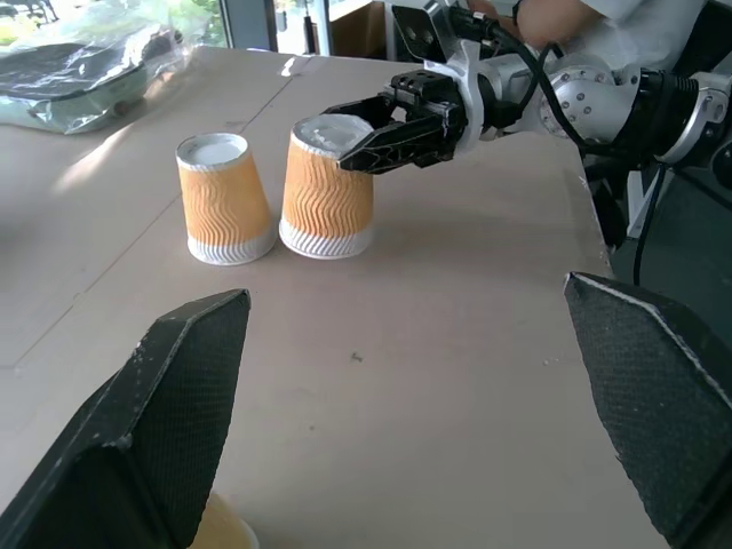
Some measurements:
Q: Estimate the distance from the camera to the surface at (621, 143).
[A] 33.7cm [B] 17.8cm [C] 63.7cm [D] 9.4cm
A: [A]
Q: Estimate how far from the lens the surface at (95, 228) is.
[A] 63.2cm [B] 38.6cm
A: [B]
Q: Any idea how far the surface at (607, 142) is from the surface at (646, 100)?
[A] 6.9cm [B] 3.7cm
A: [B]
Q: Which is closest to the camera between the surface at (57, 370) and the surface at (390, 233)?
[A] the surface at (57, 370) [B] the surface at (390, 233)
A: [A]
Q: I'd like the distance from the camera to the surface at (646, 100).
[A] 17.8cm [B] 10.0cm [C] 56.7cm [D] 31.8cm
A: [D]
Q: What is the distance between the surface at (390, 233) and the surface at (679, 118), measured point to point?
[A] 104.6cm [B] 48.9cm [C] 10.7cm [D] 22.9cm
A: [D]
